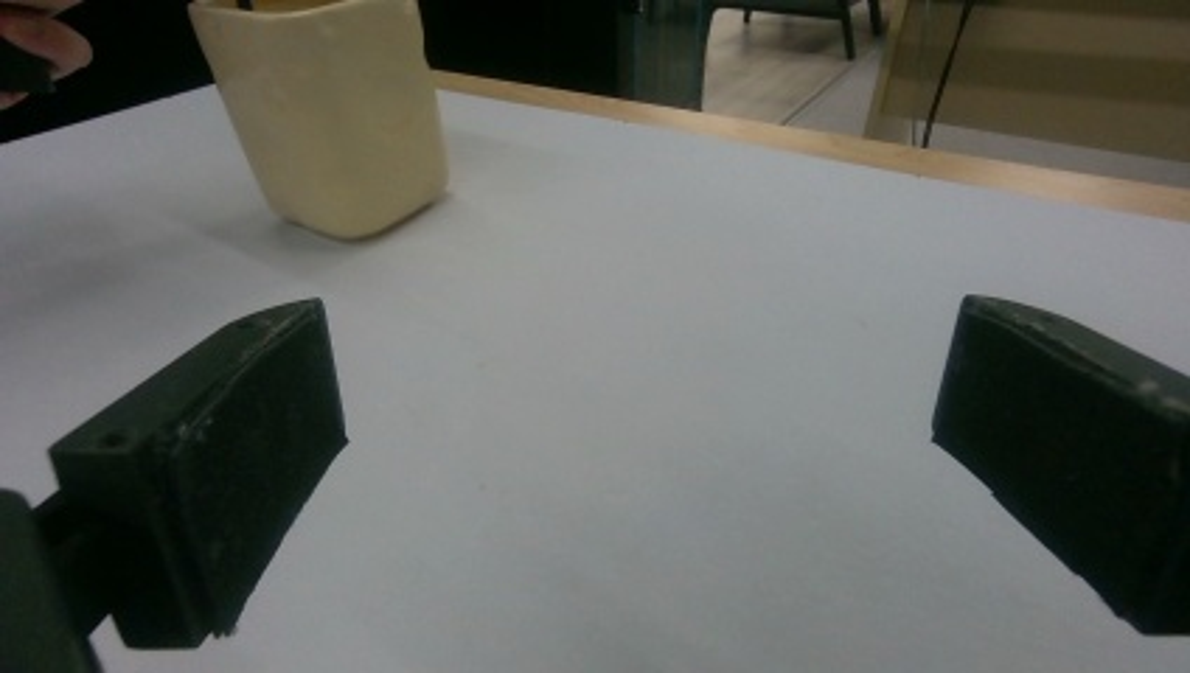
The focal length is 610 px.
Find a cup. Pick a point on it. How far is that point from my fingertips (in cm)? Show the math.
Where the fingertips would meet: pixel (642, 371), depth ≈ 11.2 cm
Cup: pixel (329, 110), depth ≈ 27.5 cm
Forward = object depth - fingertip depth = 27.5 - 11.2 = 16.3 cm
Right of the fingertips ≈ -12.8 cm
Down from the fingertips ≈ -10.9 cm
Distance = √(forward² + right² + down²) = √(16.3² + (-12.8)² + (-10.9)²) = 23.4 cm
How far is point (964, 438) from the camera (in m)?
0.08
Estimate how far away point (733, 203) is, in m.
0.34
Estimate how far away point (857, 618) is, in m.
0.16
